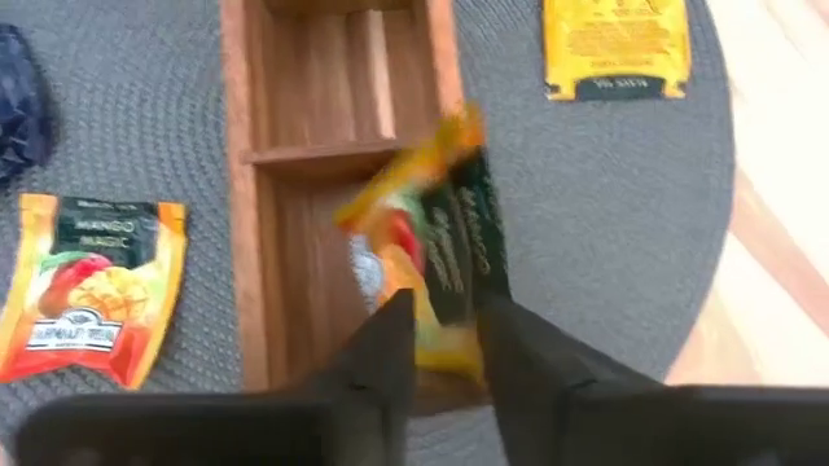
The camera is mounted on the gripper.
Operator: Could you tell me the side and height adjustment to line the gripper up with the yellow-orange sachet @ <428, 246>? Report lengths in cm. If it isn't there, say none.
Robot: Move 0.5 cm left and 0.8 cm up.
